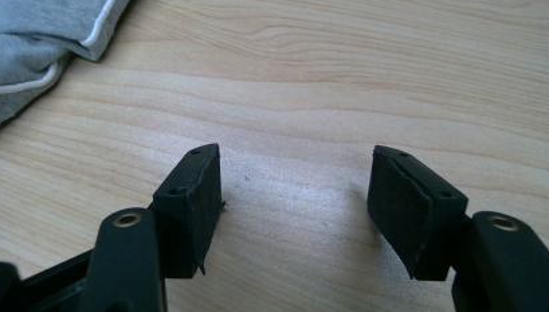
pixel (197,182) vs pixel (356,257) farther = Pixel (356,257)
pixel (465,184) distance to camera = 113 mm
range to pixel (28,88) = 118 mm
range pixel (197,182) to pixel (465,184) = 102 mm
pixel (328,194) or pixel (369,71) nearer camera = Pixel (328,194)
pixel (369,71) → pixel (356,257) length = 87 mm
